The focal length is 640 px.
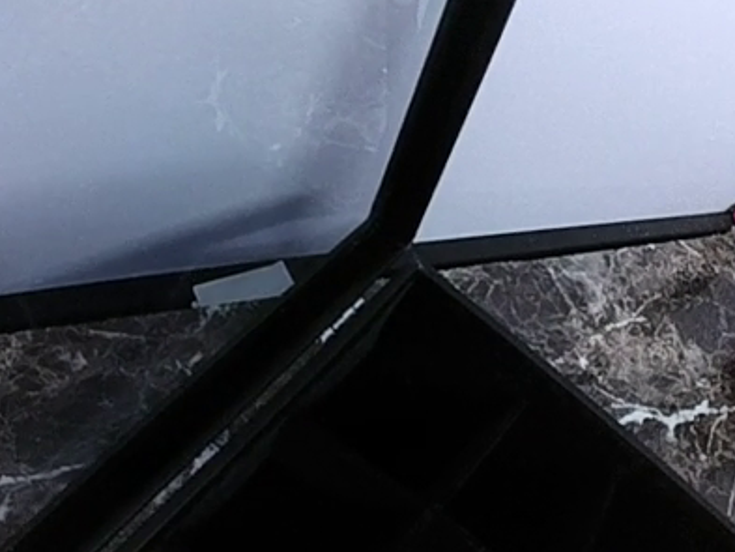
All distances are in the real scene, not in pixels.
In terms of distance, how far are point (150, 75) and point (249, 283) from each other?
153 mm

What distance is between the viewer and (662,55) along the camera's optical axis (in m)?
0.365

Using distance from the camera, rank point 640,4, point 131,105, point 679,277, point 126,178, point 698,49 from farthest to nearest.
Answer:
point 679,277, point 698,49, point 640,4, point 126,178, point 131,105

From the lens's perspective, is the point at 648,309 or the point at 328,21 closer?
the point at 328,21

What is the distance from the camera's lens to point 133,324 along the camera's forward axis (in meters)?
0.328

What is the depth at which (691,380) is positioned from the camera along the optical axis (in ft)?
1.452

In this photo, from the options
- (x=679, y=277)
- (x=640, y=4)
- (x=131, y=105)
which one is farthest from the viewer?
(x=679, y=277)

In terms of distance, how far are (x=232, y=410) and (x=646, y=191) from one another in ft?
1.384

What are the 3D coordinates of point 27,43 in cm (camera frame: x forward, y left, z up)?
(21.1, 12.9, 9.1)

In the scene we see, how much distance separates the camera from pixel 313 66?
27.9 centimetres

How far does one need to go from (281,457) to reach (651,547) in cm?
20.1

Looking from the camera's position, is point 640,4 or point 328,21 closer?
point 328,21

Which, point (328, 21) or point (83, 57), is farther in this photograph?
point (328, 21)

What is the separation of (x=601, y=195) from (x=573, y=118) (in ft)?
0.394

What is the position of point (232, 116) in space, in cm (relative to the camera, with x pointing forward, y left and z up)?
(28.7, 6.2, 7.4)

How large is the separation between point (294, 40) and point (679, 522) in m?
0.297

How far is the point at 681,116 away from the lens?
0.435 m

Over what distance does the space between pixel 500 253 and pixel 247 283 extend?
0.187m

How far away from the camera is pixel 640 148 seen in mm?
451

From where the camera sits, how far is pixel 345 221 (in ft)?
1.266

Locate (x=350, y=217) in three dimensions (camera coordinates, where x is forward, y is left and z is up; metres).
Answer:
(0.386, 0.010, 0.035)

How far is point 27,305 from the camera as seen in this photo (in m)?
0.319

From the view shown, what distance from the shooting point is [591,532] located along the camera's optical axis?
284mm
